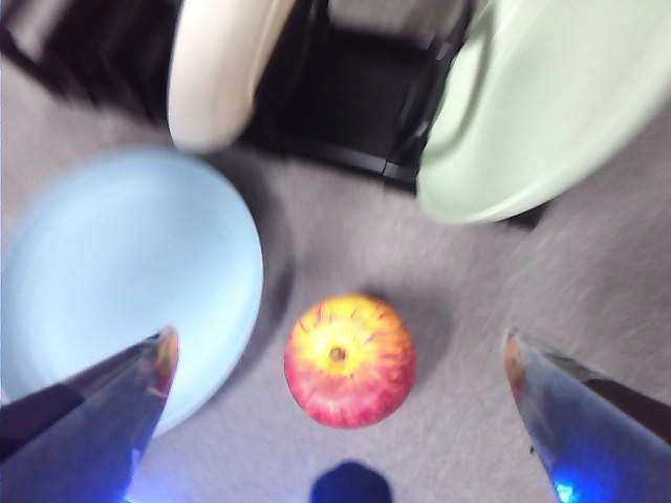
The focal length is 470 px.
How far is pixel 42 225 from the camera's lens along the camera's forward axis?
0.365 meters

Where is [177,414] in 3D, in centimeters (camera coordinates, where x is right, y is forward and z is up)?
(-3.0, 8.5, -2.9)

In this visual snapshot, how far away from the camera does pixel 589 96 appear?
188 millimetres

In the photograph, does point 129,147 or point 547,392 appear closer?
point 547,392

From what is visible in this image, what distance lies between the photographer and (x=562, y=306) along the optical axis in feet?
0.934

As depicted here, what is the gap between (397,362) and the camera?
0.765ft

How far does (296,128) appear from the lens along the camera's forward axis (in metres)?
0.339

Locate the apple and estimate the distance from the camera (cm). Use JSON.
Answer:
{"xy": [349, 359], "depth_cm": 23.7}

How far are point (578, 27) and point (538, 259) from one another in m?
0.131

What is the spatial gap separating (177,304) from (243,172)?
4.19 inches

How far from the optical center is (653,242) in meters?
0.285

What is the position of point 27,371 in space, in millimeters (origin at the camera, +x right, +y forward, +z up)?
(-211, 317, -81)

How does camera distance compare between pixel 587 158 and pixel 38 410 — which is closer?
pixel 38 410

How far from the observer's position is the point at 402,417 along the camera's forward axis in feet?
0.934

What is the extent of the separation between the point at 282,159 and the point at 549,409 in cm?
28.4

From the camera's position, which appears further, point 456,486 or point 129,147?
point 129,147

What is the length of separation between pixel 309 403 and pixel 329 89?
22.8cm

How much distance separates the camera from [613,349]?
0.273m
